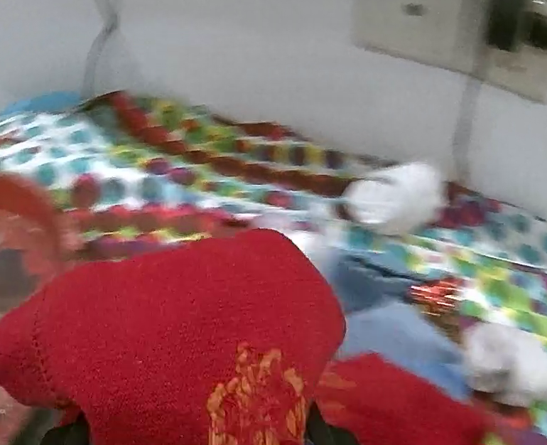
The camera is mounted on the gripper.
- Out of the rolled red sock located at (162, 364) and the blue sock located at (401, 335), which is closer in? Answer in a sentence.
- Depth-wise, of the rolled red sock located at (162, 364) and the blue sock located at (401, 335), the nearer is the rolled red sock.
- Which is nearer to the camera, would you say: pixel (203, 211) or pixel (317, 323)? Answer in a sentence.
- Between pixel (317, 323) and pixel (203, 211), the nearer to the camera turns out to be pixel (317, 323).
- Checking: how far is the rolled red sock located at (162, 364) from the blue sock located at (401, 335)? Answer in a sentence.
- The distance from the rolled red sock located at (162, 364) to the blue sock located at (401, 335) is 0.162 metres.
- What distance is pixel (516, 151) from the camera at? Tell me briefly.
- The scene depth at pixel (516, 151) is 0.349 metres.
- Depth estimate for pixel (304, 148), please. Use a full sentence.
- The distance from the camera to pixel (304, 148) comes out to 0.408 metres.
- Tell me how far into the scene pixel (283, 117) sits, measured from the camera. Answer in a sentence.
- In this image, the depth of pixel (283, 117) is roughly 0.420 metres.
